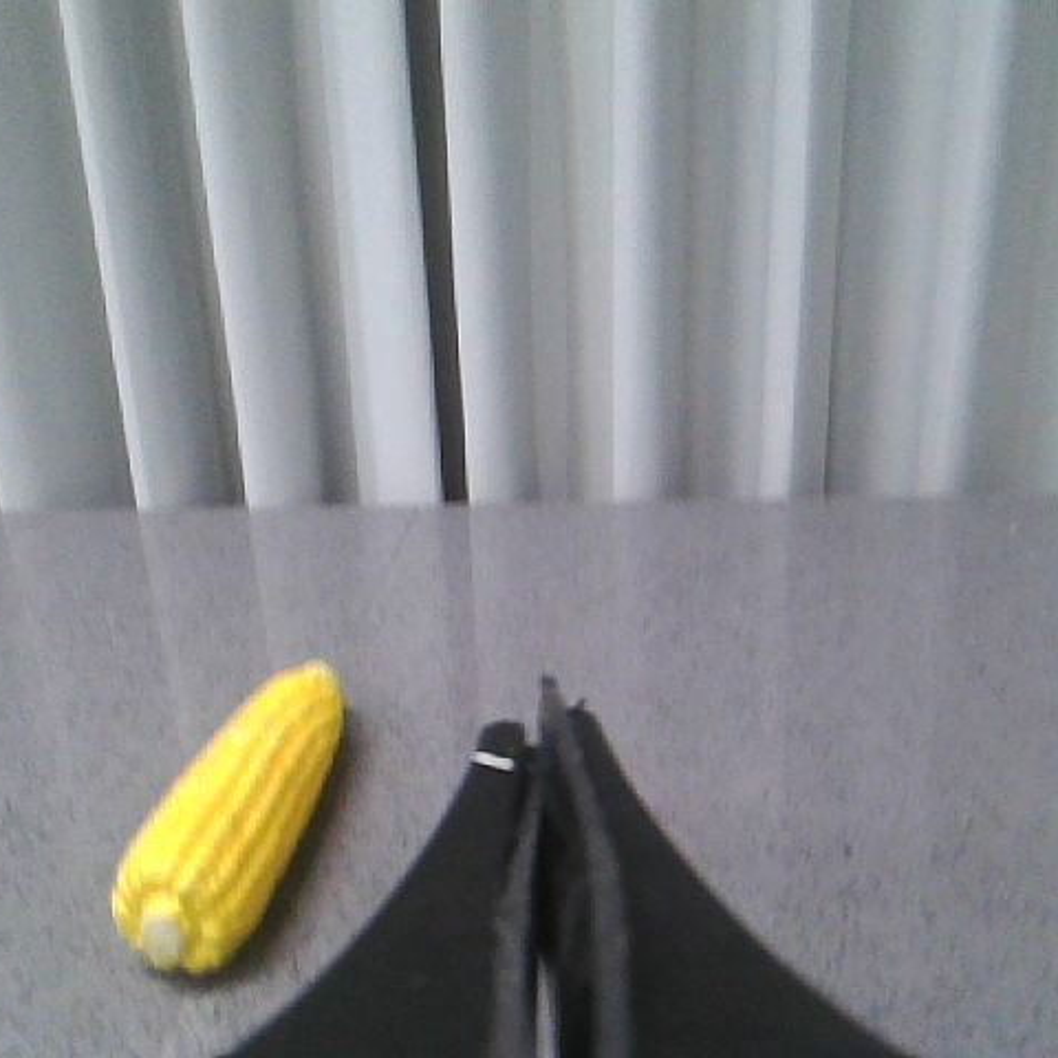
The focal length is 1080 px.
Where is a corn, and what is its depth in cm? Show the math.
Location: (206, 860)
Opposite edges: (176, 782), (296, 843)
Apparent size = sqrt((296 - 176)^2 + (843 - 782)^2) = 135 px
Actual size: about 5.0 cm
Distance = focal length * actual size / apparent size = 1080 * 5.0 / 135 = 40.0 cm
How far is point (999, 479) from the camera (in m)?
0.834
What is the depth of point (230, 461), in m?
0.878
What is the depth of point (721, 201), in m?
0.776
